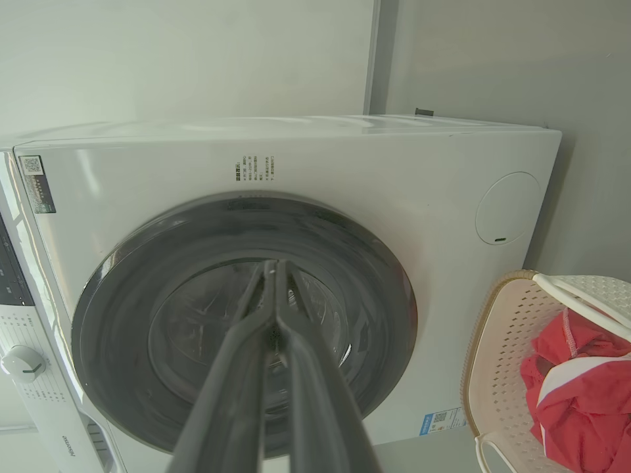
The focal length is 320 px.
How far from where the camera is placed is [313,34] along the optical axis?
0.96 m

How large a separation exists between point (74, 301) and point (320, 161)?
0.39m

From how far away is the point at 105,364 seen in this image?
1.370ft

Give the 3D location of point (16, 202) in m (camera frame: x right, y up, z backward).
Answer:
(-0.402, 0.048, -0.404)

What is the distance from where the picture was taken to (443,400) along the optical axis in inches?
23.92

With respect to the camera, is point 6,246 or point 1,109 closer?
point 6,246

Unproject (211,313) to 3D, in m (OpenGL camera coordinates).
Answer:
(-0.163, -0.120, -0.493)

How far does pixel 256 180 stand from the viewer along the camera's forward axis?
400mm

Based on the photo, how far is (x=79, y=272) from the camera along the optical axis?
0.40 metres

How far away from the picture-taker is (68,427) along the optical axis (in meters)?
0.53

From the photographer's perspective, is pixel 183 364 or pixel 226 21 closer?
pixel 183 364

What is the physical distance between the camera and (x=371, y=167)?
16.93 inches

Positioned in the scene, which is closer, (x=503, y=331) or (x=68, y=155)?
(x=68, y=155)

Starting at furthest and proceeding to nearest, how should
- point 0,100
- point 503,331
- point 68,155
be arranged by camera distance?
1. point 0,100
2. point 503,331
3. point 68,155

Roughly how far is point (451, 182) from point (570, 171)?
0.661 feet

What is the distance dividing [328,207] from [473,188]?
0.21 meters

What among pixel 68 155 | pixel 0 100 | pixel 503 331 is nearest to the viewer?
pixel 68 155

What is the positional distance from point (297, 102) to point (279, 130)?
25.79 inches

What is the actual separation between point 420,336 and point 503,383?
14.1 centimetres

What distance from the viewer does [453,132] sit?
17.62 inches

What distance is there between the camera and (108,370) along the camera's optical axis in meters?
0.42

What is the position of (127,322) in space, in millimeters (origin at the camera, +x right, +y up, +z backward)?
(-256, -116, -415)

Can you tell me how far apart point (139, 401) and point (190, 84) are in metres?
0.86
